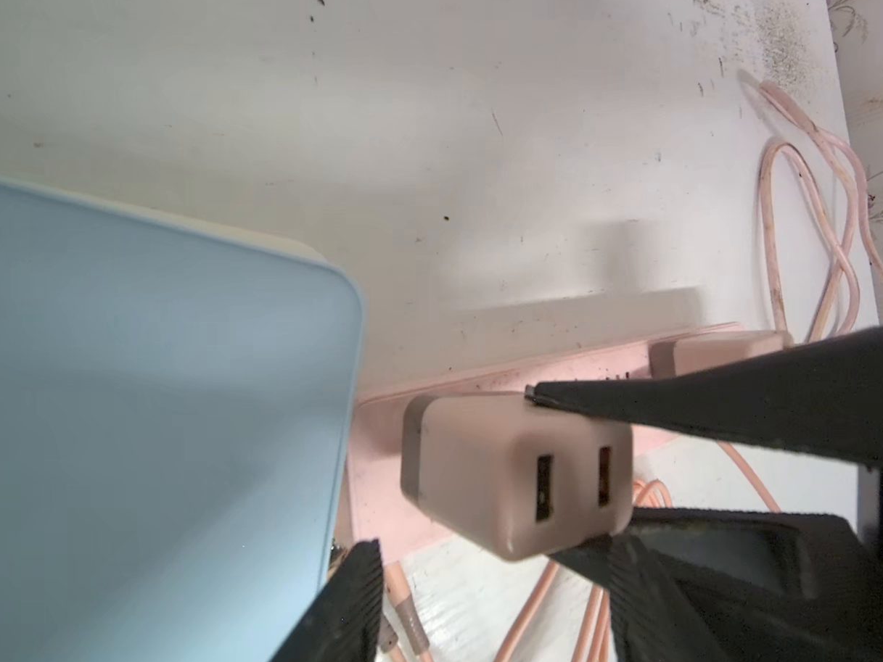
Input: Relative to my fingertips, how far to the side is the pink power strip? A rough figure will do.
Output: I'd say 0.03 m to the left.
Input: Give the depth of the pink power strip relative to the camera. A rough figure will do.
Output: About 0.14 m from the camera.
